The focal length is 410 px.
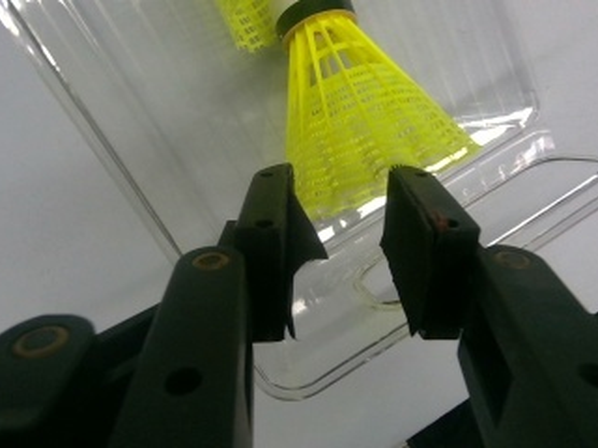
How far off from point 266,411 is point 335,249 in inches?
3.15

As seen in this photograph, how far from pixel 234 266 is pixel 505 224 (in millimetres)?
158

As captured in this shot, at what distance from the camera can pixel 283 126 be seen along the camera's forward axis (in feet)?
0.526

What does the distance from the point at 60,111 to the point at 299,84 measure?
0.085 meters

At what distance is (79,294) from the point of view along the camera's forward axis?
6.22 inches

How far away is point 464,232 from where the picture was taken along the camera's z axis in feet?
0.259

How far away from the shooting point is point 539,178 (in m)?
0.188

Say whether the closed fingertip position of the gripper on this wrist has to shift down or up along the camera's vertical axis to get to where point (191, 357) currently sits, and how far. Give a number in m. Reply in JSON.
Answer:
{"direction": "down", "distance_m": 0.023}

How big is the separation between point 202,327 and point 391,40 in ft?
0.471

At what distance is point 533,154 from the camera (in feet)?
0.606

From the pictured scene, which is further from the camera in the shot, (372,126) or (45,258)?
(45,258)

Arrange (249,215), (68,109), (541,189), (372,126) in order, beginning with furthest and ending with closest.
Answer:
(541,189)
(68,109)
(372,126)
(249,215)

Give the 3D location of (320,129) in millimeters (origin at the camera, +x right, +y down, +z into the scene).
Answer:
(7, -28, 122)

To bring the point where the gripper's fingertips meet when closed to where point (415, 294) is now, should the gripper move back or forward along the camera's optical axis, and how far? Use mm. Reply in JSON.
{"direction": "back", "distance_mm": 18}

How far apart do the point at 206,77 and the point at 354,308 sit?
0.373 feet

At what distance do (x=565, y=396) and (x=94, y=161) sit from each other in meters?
0.154

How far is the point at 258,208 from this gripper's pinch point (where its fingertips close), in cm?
2.6

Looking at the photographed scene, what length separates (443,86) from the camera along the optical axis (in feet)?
0.556

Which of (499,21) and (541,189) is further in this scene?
(541,189)

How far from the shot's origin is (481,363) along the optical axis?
7.5 centimetres

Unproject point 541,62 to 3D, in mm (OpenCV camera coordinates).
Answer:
(109, -73, 176)

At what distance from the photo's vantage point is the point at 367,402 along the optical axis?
19.2cm

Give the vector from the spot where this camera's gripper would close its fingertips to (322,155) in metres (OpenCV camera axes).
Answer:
(-0.004, -0.015, 0.009)

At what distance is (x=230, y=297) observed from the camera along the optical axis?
69 millimetres

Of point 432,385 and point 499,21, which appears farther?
point 432,385

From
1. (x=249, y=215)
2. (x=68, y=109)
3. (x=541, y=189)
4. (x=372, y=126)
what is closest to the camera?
(x=249, y=215)

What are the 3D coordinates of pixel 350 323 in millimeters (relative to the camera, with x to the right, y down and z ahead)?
(23, 45, 182)
